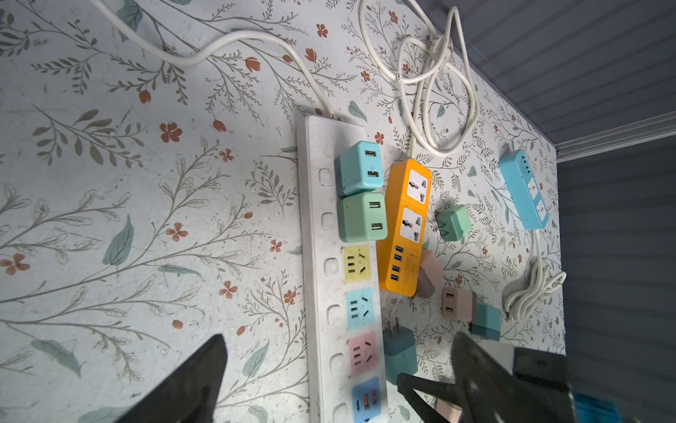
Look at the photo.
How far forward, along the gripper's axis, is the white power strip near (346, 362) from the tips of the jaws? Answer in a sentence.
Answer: In the gripper's forward direction, the gap from the tips to the white power strip near (346, 362) measures 3.1 inches.
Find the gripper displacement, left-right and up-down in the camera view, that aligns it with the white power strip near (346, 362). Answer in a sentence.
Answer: For the TCP to aim directly at the white power strip near (346, 362), the required in-plane correction is 0.3 inches to the right and 5.4 inches down.
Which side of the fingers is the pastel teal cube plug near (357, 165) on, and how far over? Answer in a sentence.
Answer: With respect to the gripper tips, the lateral displacement of the pastel teal cube plug near (357, 165) is 0.7 inches to the right.
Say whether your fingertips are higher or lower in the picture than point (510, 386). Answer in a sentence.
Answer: The fingertips are higher in the picture.
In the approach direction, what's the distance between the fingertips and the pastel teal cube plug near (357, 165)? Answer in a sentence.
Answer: Only counting the approach direction, the pastel teal cube plug near (357, 165) is forward of the fingertip plane by 5.6 inches.
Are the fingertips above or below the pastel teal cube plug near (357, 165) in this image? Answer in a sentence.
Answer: In the image, the fingertips are below the pastel teal cube plug near (357, 165).
